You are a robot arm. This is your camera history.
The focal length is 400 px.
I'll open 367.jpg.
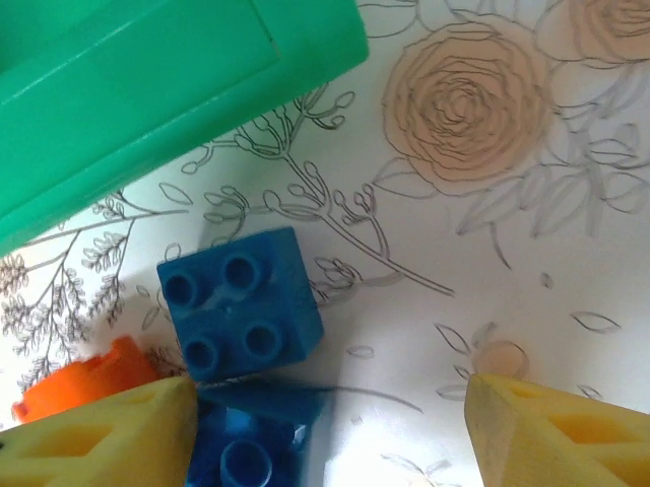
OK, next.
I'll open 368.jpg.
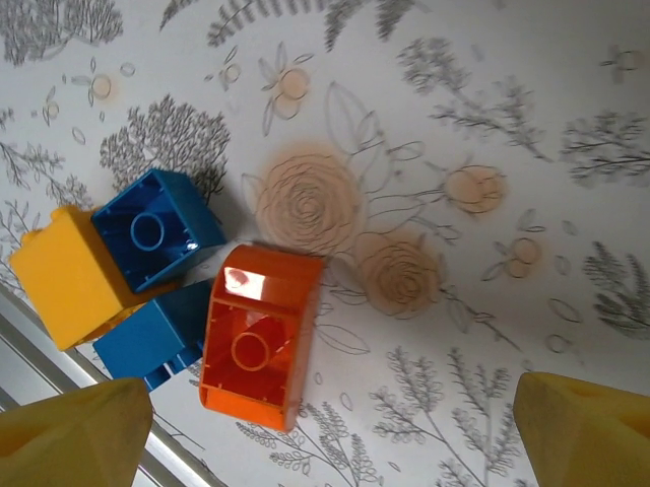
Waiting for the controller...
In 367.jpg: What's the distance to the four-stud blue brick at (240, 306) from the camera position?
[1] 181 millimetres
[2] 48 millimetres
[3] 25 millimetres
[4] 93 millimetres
4

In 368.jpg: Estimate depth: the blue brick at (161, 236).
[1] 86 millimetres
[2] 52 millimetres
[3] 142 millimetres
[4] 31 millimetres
3

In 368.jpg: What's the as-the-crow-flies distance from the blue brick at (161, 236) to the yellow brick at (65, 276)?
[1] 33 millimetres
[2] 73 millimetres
1

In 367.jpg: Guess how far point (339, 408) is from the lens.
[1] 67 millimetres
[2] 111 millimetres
2

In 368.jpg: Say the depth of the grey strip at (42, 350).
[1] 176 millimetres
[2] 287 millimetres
1

